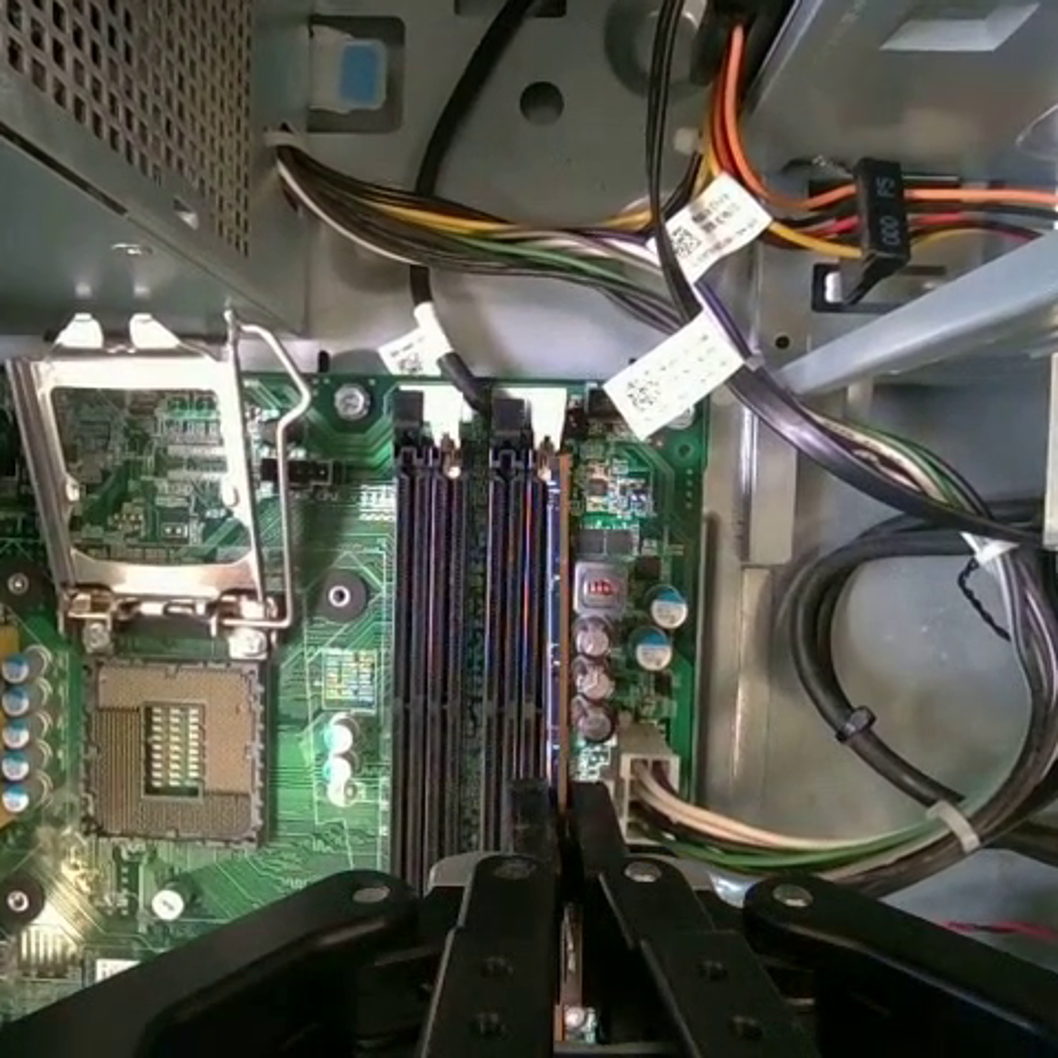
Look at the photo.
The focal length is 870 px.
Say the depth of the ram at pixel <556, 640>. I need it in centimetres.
About 19.0 cm
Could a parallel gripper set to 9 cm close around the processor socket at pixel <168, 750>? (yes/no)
Yes
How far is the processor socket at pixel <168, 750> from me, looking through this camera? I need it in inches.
About 7.9 in
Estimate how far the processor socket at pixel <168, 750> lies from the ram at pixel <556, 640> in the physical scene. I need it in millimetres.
About 93 mm
